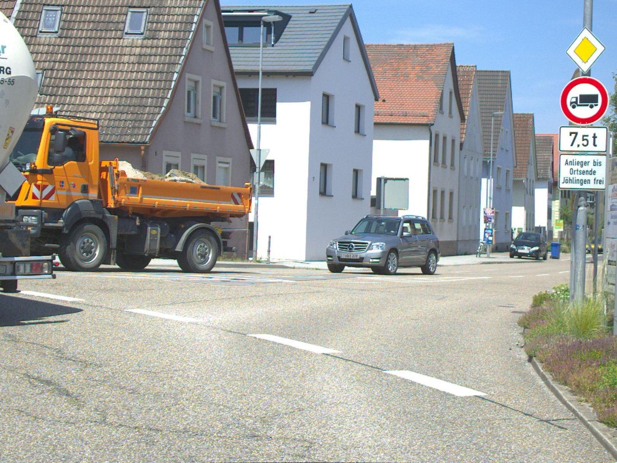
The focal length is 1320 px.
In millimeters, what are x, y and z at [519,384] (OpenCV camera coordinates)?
(1808, 1306, 11358)

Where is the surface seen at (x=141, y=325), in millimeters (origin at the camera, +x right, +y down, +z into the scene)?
(-1900, 1065, 15013)

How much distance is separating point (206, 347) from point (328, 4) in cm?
4128

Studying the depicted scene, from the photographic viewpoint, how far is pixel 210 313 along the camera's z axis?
1685 cm

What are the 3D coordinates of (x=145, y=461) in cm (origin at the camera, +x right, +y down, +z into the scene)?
(-95, 134, 775)

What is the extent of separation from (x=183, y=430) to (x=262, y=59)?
41.5 m

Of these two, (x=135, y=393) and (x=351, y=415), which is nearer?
(x=351, y=415)

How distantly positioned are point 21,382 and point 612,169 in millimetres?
8349

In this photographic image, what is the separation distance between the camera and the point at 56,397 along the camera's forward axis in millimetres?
10015

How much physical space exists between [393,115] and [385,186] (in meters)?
3.61

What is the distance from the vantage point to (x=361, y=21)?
175 feet

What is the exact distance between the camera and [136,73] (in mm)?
39168

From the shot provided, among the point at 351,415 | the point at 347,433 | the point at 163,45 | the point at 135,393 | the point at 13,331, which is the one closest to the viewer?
the point at 347,433

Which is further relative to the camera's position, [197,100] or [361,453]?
[197,100]

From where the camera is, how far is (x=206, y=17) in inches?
1587

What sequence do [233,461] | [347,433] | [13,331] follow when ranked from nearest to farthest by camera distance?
[233,461] → [347,433] → [13,331]

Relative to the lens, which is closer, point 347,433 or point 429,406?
point 347,433

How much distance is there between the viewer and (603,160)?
1614 centimetres

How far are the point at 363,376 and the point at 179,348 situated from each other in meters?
2.51

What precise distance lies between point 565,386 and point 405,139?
186 feet

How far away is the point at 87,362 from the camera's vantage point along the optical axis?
39.6ft

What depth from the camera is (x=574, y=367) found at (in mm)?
11636

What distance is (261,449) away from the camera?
26.7 ft
